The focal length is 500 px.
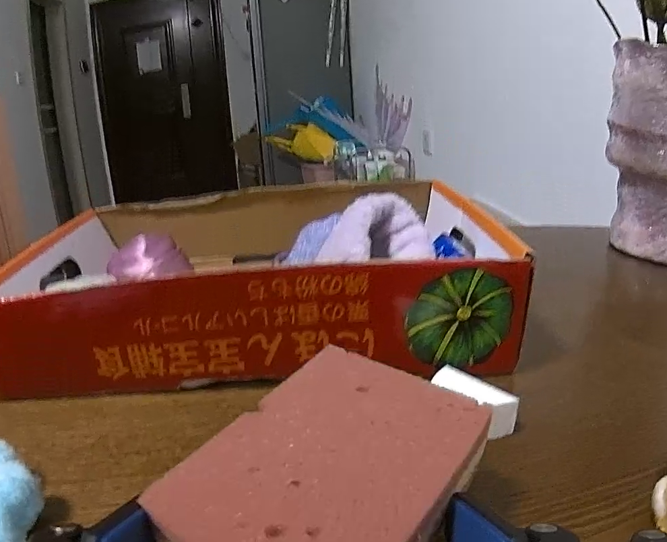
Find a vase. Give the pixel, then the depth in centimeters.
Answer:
(661, 152), 43.0 centimeters

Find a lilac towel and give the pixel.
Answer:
(365, 229)

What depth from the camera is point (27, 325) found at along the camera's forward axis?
24.3cm

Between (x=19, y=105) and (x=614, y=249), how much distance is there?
3.197 m

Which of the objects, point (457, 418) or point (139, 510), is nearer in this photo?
point (139, 510)

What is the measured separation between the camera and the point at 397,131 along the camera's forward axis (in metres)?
2.179

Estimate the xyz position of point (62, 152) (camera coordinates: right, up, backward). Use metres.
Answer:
(-2.110, 1.052, -3.540)

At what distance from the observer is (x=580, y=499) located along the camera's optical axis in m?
0.179

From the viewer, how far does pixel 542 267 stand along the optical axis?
44.5 centimetres

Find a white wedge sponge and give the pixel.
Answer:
(500, 414)

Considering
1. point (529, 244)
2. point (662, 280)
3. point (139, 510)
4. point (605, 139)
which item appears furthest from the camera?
point (605, 139)

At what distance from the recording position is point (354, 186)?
0.458 metres

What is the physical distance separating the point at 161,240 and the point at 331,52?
2810mm

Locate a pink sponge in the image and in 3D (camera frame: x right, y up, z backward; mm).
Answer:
(316, 483), at (-4, -53, -119)

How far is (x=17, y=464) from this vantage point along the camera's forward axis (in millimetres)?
171

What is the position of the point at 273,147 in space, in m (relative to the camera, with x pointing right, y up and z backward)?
(-0.330, 0.721, -2.824)

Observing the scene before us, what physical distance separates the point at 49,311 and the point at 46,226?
3.269 meters

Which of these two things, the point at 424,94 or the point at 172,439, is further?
the point at 424,94

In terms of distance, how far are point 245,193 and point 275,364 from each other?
0.769 feet

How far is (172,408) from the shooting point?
25.2 centimetres

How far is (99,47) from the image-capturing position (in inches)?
157.88

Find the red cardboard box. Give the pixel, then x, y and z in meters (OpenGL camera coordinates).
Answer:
(250, 340), at (-0.043, -0.036, -0.256)
